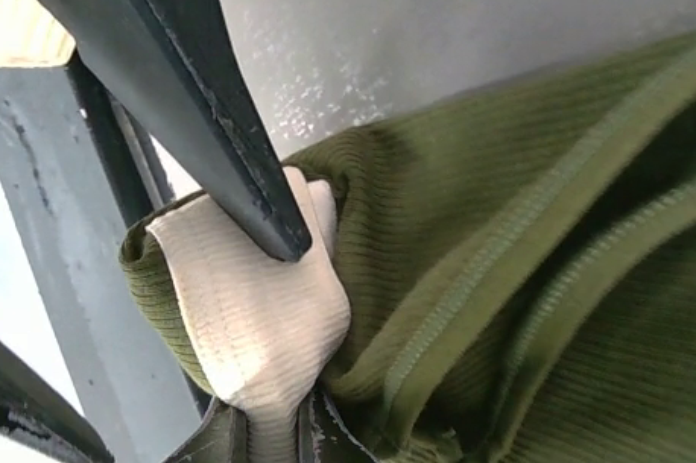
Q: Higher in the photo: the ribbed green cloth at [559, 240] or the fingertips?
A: The ribbed green cloth at [559, 240].
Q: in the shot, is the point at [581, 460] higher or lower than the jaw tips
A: Lower.
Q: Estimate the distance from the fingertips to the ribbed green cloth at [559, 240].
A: 8.0 centimeters.
